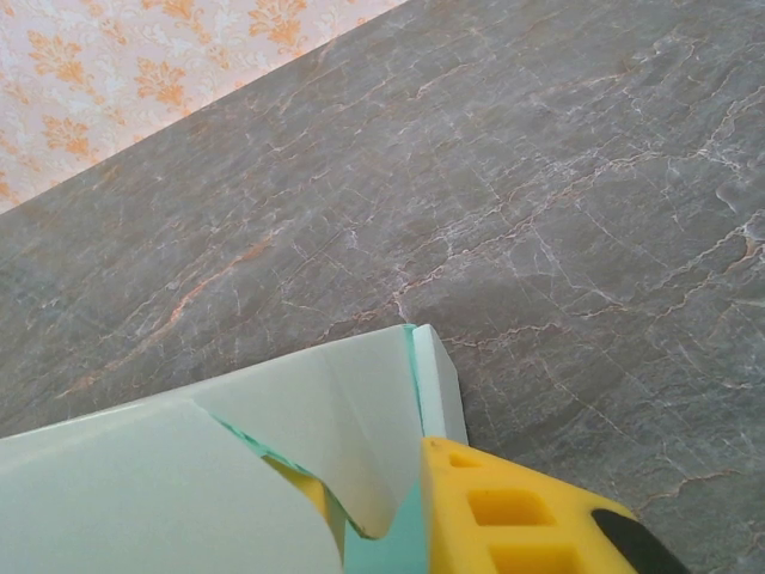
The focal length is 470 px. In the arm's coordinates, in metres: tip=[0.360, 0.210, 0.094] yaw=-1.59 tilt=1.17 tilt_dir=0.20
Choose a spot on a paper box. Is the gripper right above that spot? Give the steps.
Paper box: at (348, 419)
Spot straight below the gripper: (500, 531)
Offset right in the picture ≈ -0.009 m
Offset up in the picture ≈ 0.009 m
Picture right, in the arm's axes = (cos(yaw), sin(yaw)) = (cos(-1.59), sin(-1.59)) = (-0.019, -1.000)
Picture up, in the arm's axes = (-sin(yaw), cos(yaw)) = (1.000, -0.019)
Move = offset right * picture right + offset up * picture up = -0.009 * (-0.019, -1.000) + 0.009 * (1.000, -0.019) = (0.009, 0.009) m
New position = tip + move = (0.360, 0.210) + (0.009, 0.009) = (0.369, 0.219) m
Distance to move = sqrt(0.009^2 + 0.009^2) = 0.013 m
Lined up (within 0.02 m)? 0.013 < 0.02, so yes
